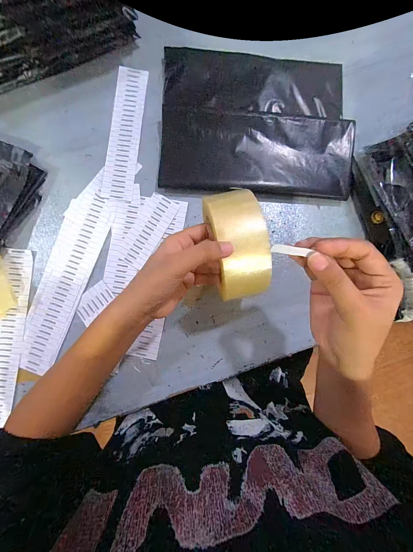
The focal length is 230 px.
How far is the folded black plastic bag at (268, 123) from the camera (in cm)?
33.5
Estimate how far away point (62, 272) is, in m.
0.31
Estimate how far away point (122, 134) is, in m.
0.33
